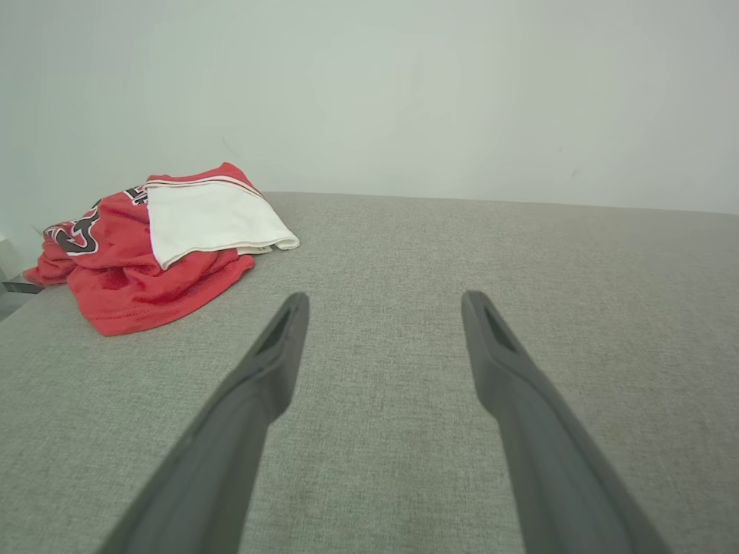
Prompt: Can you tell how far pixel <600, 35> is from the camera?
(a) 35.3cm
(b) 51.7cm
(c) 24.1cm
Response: b

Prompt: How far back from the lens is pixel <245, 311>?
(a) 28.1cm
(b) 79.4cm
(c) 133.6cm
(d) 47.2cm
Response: a

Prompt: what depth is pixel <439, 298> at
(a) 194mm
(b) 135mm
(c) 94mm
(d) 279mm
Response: d

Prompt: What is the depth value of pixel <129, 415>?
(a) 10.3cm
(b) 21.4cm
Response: b

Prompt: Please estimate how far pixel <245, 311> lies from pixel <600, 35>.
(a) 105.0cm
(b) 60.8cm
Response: b

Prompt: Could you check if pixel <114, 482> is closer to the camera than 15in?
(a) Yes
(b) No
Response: a

